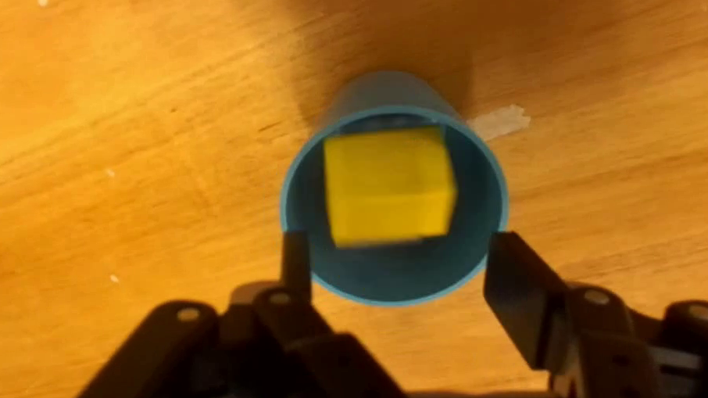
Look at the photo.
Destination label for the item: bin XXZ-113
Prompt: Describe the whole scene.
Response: A camera looks down at a wooden surface where a round blue cup holds a yellow block. Dark gripper fingers reach in from the bottom corners, and a few pale marks are on the wood.

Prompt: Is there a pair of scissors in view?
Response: No, there isn't.

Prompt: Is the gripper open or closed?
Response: The gripper is open.

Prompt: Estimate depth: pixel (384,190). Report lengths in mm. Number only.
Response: 199

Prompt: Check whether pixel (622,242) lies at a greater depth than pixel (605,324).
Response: Yes.

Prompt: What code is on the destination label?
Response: XXZ-113

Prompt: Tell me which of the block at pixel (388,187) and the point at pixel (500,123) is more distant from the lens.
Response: point at pixel (500,123)

